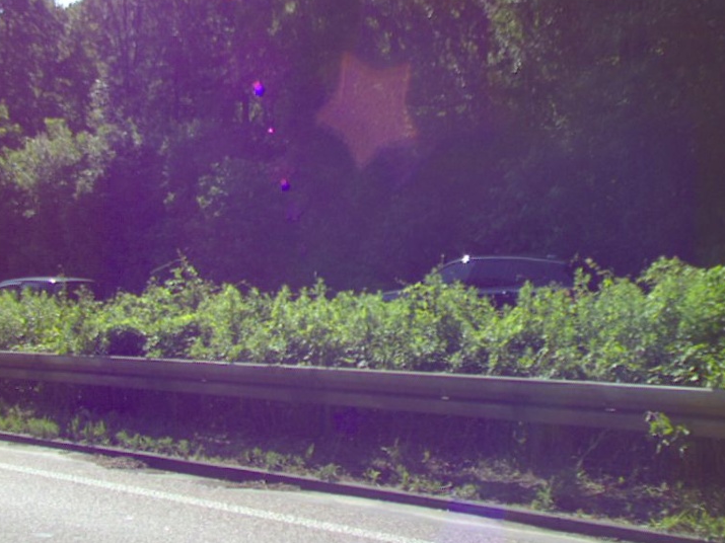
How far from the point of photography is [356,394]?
26.9 feet

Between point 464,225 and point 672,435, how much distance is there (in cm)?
2139

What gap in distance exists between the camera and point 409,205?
2776 cm

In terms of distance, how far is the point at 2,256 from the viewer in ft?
133

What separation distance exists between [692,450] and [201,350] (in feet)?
17.2

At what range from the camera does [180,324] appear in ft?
38.8

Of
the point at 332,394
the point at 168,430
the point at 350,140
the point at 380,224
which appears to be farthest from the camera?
the point at 350,140

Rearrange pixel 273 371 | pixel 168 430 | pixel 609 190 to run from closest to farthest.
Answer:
pixel 273 371
pixel 168 430
pixel 609 190

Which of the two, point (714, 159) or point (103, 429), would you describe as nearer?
point (103, 429)

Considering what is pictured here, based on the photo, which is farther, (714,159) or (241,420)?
(714,159)

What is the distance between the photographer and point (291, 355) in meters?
9.04

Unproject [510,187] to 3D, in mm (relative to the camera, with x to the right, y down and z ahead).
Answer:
(4033, -2225, 28010)

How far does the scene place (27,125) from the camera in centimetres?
5688

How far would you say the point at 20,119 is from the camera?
190 feet

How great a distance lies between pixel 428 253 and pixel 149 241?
11360mm

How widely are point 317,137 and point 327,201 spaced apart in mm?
2583

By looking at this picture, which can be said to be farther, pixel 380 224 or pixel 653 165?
pixel 380 224

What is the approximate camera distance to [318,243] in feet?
98.9

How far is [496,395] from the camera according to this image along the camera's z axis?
735 cm

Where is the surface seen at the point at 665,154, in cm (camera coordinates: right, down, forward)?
(707, -266, 2423)

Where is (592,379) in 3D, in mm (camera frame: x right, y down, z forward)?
(1651, 757, 7420)

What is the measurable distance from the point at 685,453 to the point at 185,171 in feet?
99.2

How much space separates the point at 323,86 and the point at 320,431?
64.6ft
